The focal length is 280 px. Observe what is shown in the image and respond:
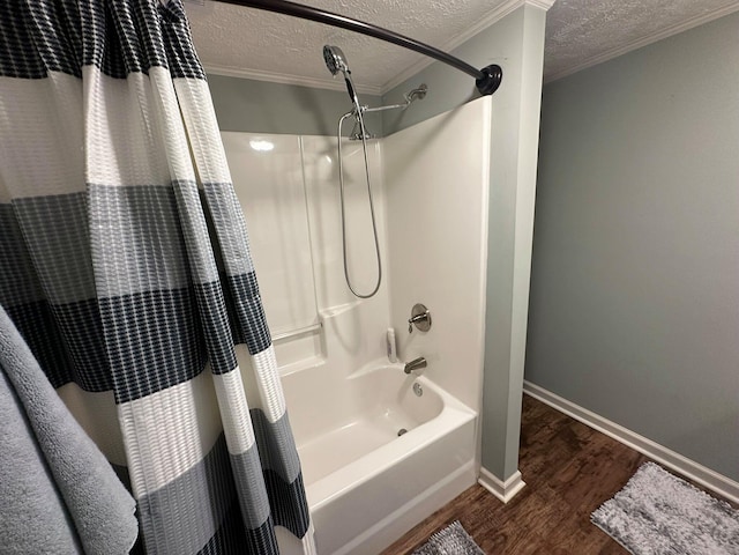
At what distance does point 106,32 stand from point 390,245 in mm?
1514

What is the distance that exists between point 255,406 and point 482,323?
1047 millimetres

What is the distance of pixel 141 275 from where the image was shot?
0.52 m

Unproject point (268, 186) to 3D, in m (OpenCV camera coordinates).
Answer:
(-0.55, -0.49, 1.52)

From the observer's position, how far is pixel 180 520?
1.86ft

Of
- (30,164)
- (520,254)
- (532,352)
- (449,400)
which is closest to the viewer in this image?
(30,164)

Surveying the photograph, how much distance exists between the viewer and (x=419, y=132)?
1.47 metres

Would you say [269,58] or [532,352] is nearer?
[269,58]

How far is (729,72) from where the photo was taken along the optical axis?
114 cm

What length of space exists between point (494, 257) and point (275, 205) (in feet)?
3.81

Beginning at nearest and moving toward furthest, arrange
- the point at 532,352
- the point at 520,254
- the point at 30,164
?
the point at 30,164, the point at 520,254, the point at 532,352

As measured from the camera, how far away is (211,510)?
0.63 meters

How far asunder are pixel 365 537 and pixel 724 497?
1.70 m

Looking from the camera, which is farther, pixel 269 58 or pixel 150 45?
pixel 269 58

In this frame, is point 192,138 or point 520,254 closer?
point 192,138

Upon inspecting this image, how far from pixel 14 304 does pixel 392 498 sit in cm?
135

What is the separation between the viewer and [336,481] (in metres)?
1.08

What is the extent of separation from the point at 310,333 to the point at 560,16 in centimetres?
192

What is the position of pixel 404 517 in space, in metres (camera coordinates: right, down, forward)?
(0.16, 1.08, 1.26)

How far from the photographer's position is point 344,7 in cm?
100

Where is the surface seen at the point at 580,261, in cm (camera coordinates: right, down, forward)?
(131, -10, 174)

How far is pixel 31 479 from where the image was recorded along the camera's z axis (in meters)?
0.36

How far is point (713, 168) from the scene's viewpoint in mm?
1229
